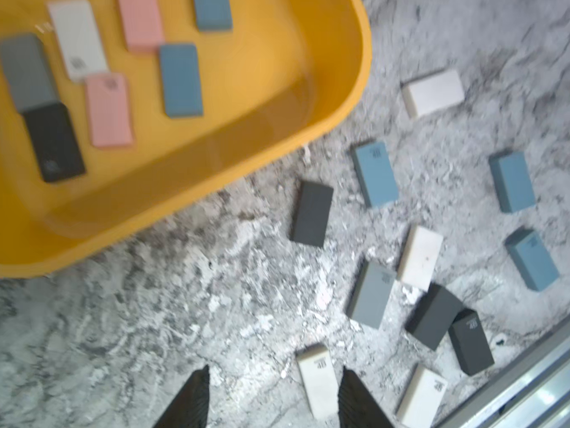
[request] Quick check: width of the slate-blue rectangular rubber eraser at pixel (176,54)?
[reply] 25 millimetres
[request] Length of the white eraser at pixel (433,93)?
[reply] 48 millimetres
[request] Quick one: the white eraser at pixel (433,93) or the slate-blue rectangular rubber eraser at pixel (176,54), which is farther out from the camera?
[reply] The white eraser
